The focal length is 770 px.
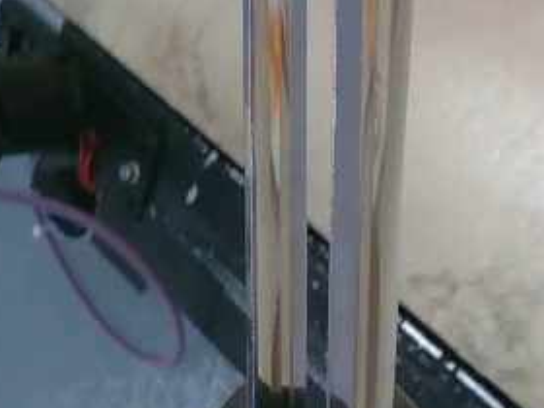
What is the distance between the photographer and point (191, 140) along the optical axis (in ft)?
1.55

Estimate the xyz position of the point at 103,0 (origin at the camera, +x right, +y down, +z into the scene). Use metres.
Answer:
(-0.107, -0.129, 0.522)

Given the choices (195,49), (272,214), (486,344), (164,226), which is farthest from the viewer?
(164,226)

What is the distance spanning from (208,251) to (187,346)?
0.07 metres

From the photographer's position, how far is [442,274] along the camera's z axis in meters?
0.36

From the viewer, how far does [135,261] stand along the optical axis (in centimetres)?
53.1

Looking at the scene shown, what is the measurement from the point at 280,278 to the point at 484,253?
0.25 metres

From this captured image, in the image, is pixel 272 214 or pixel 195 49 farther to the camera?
pixel 195 49

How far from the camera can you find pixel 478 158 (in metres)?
0.34

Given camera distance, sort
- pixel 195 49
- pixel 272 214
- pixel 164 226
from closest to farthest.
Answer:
1. pixel 272 214
2. pixel 195 49
3. pixel 164 226

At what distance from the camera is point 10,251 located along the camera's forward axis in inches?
26.19

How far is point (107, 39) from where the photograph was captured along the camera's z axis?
0.53 meters

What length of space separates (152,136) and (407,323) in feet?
0.67

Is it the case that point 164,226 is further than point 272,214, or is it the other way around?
point 164,226

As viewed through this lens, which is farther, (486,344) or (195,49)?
(195,49)

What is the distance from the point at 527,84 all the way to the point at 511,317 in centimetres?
10.1

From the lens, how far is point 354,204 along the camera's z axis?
0.10 m

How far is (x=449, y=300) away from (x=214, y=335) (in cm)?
17.5

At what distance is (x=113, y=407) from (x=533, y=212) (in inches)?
15.30

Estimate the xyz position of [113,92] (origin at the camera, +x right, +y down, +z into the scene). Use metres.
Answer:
(-0.101, -0.070, 0.514)

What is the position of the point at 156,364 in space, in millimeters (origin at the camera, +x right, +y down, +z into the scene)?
(-81, 113, 534)

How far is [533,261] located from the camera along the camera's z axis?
323mm

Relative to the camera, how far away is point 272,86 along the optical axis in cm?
10.9
